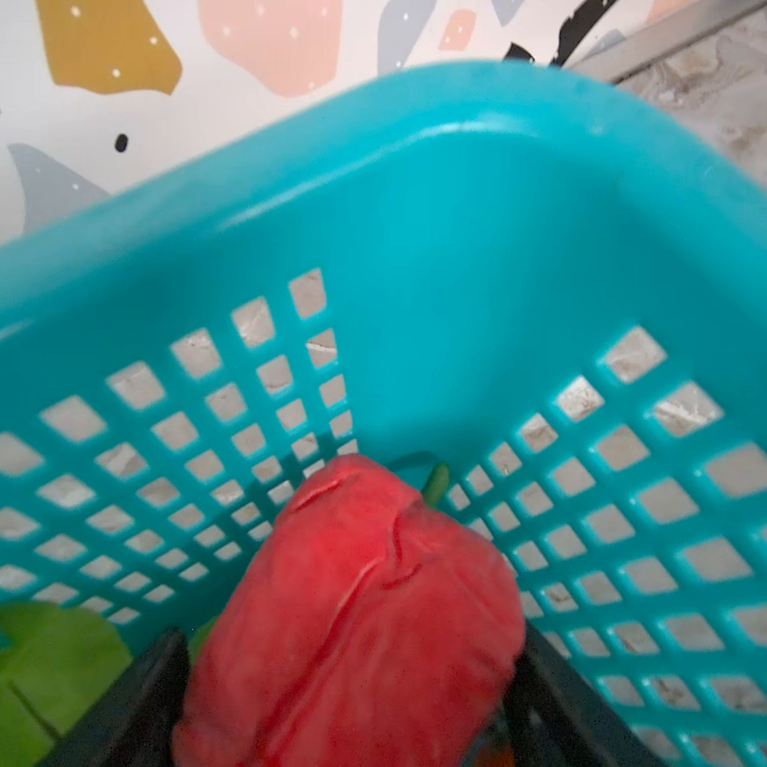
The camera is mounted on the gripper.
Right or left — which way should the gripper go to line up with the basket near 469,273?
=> right
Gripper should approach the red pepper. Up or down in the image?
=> up
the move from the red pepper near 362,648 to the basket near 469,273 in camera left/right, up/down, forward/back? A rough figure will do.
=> 2cm right; 6cm up; 1cm forward
